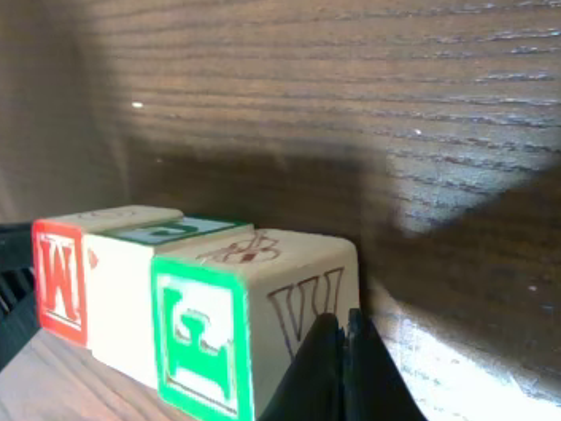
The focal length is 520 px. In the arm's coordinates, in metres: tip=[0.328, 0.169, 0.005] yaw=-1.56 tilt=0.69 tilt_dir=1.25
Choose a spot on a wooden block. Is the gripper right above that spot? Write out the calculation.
Wooden block: pixel (121, 250)
Where the gripper would land: (329, 355)
Gap right in the image ≈ -0.045 m
Gap up in the image ≈ 0.013 m
Image right, in the arm's axes = (cos(yaw), sin(yaw)) = (cos(-1.56), sin(-1.56)) = (0.011, -1.000)
Image up, in the arm's axes = (-sin(yaw), cos(yaw)) = (1.000, 0.011)
Move = gap right × image right + gap up × image up = -0.045 × (0.011, -1.000) + 0.013 × (1.000, 0.011) = (0.013, 0.045) m
New position = tip + move = (0.328, 0.169) + (0.013, 0.045) = (0.341, 0.214) m
Length of the move = √(0.013² + 0.045²) = 0.047 m
Lined up (within 0.02 m)? 0.047 ≥ 0.02, so no
